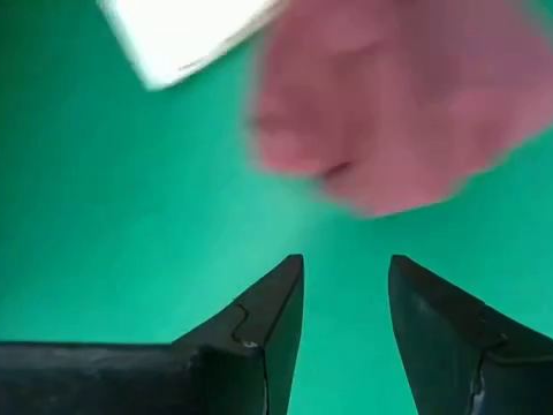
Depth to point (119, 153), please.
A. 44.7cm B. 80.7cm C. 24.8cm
C

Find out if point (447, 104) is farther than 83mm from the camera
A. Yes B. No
A

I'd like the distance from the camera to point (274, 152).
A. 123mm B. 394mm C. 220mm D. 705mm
C

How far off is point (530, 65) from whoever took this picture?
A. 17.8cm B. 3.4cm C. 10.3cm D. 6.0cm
A

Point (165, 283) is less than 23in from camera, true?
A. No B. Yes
B

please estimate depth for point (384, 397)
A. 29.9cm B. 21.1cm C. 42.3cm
B

